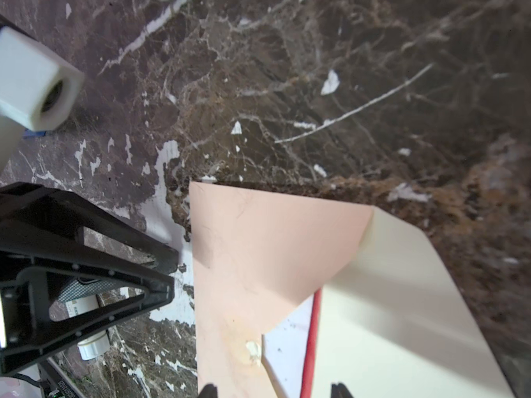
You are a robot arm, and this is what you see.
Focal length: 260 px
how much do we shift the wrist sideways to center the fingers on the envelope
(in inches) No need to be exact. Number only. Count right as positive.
+2
